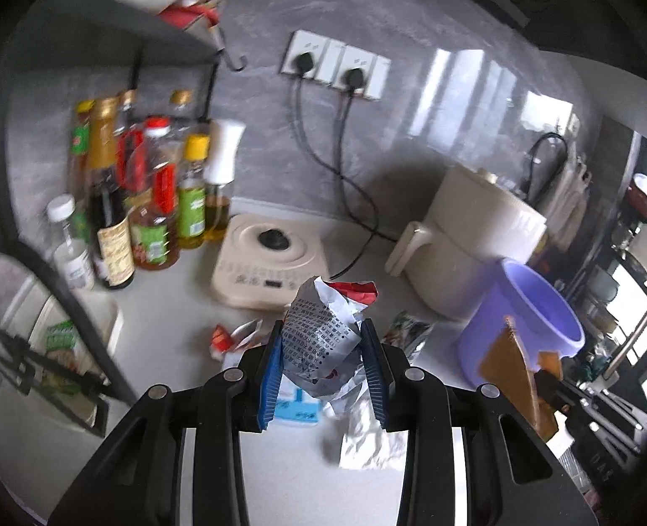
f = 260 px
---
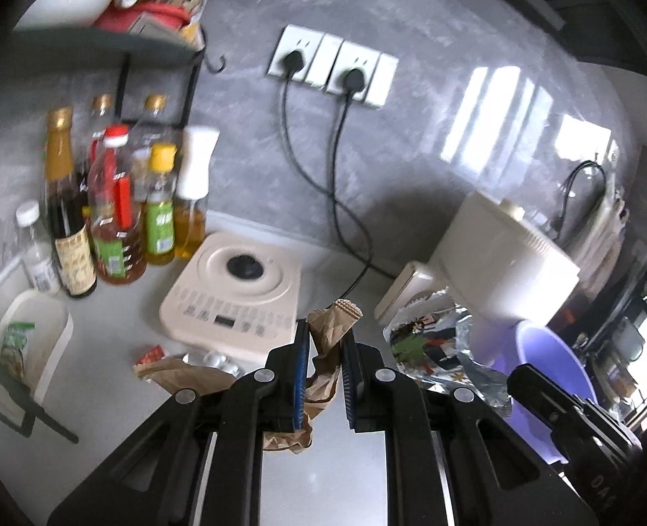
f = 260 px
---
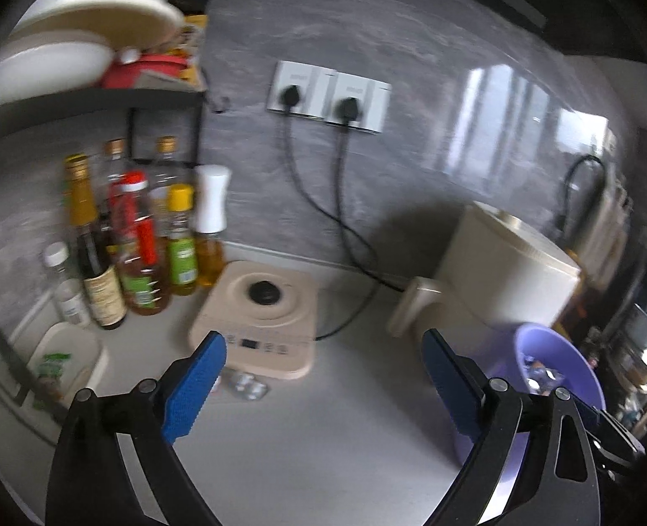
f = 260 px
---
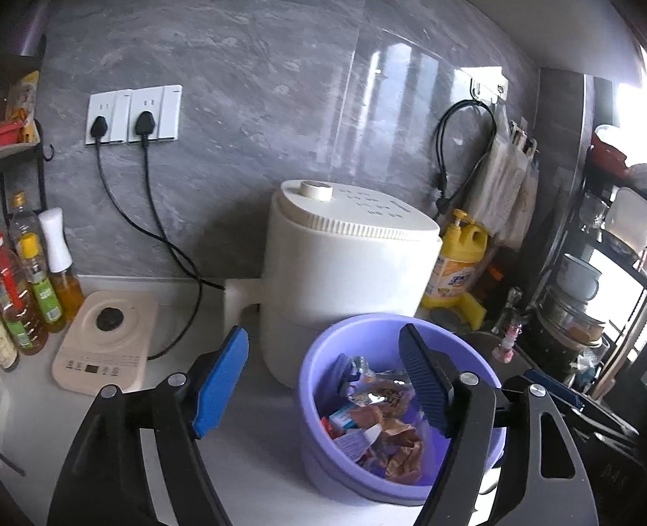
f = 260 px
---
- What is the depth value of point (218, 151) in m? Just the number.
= 0.348
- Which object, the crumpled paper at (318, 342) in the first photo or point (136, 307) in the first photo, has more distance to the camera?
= point (136, 307) in the first photo
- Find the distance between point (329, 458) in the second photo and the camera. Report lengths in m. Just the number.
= 0.212
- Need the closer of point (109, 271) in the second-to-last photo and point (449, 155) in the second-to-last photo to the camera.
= point (109, 271) in the second-to-last photo
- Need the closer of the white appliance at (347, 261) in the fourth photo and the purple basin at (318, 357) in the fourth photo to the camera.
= purple basin
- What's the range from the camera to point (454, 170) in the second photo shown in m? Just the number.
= 0.382
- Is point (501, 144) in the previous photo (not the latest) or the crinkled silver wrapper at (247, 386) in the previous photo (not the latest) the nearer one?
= crinkled silver wrapper at (247, 386) in the previous photo (not the latest)
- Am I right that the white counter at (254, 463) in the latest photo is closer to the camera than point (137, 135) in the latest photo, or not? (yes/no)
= yes
